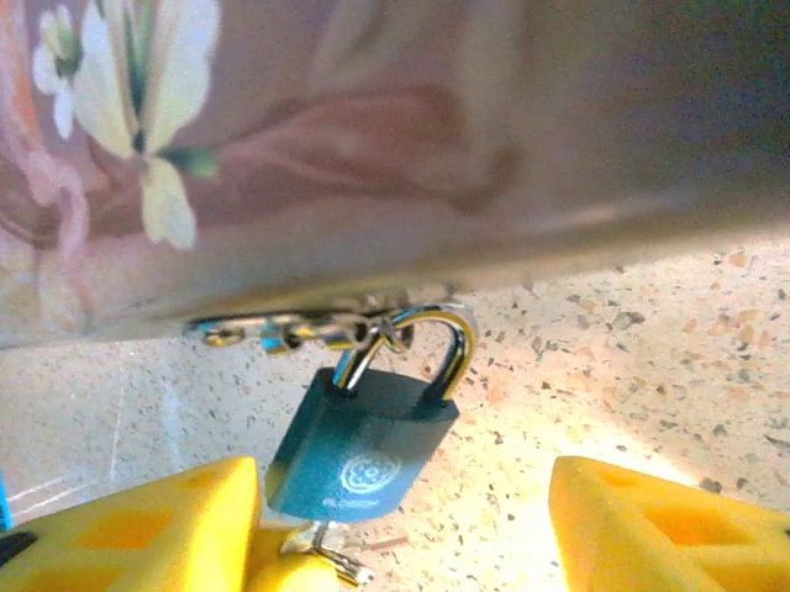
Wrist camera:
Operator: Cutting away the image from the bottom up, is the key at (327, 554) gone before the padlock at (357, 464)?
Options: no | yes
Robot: yes
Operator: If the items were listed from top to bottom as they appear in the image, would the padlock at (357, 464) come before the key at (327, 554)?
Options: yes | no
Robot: yes
